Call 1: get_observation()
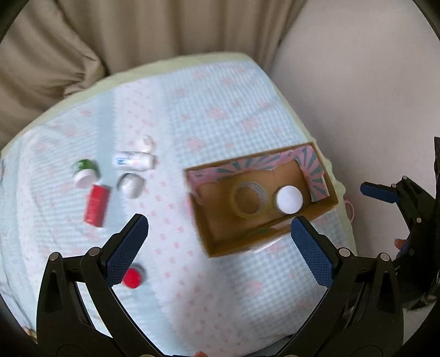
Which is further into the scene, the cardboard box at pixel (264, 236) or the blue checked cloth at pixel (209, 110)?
The blue checked cloth.
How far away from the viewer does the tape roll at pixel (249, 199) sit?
About 40.1 centimetres.
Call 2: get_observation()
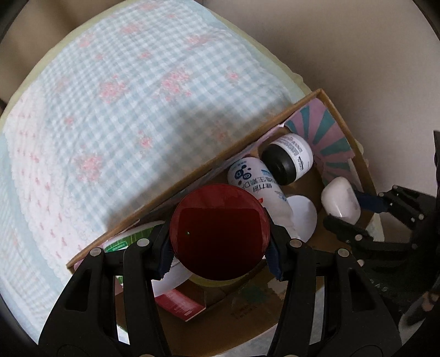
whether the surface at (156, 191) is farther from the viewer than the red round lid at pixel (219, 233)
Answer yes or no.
Yes.
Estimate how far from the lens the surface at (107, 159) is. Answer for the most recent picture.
About 17.5 centimetres.
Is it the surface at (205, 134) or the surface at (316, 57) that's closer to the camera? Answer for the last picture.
The surface at (205, 134).
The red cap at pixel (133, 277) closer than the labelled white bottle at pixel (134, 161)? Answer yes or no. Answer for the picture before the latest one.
Yes.
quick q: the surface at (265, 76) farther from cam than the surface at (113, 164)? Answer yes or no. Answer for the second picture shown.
Yes.
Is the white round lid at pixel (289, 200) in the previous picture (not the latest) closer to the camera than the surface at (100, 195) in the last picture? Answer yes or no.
No.
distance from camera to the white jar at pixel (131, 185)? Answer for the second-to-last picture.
About 37.2 centimetres.
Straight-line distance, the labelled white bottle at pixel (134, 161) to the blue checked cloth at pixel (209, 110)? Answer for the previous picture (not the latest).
About 25.8 centimetres.
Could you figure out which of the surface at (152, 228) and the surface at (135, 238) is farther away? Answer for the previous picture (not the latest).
The surface at (152, 228).
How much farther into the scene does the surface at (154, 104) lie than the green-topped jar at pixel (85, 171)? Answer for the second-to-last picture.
About 13.6 centimetres.
